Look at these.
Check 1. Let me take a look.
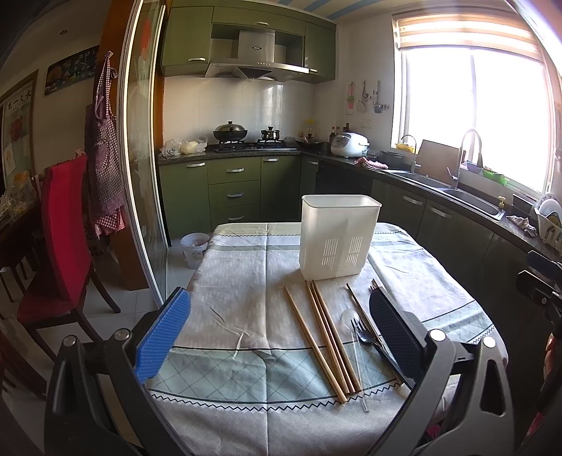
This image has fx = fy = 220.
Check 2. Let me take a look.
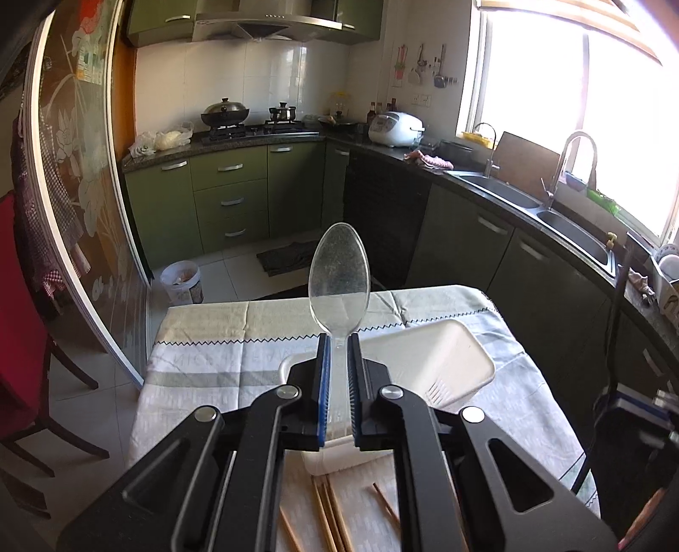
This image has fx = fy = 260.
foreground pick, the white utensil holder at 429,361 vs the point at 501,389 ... The white utensil holder at 429,361.
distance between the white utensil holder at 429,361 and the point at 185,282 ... 131.1 centimeters.
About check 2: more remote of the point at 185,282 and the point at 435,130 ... The point at 435,130.
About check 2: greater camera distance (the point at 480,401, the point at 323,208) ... The point at 323,208.
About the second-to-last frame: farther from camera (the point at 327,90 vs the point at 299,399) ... The point at 327,90.
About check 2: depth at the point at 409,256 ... 121.0 centimeters.
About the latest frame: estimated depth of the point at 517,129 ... 101.9 centimeters.
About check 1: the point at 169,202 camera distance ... 161.2 centimeters.
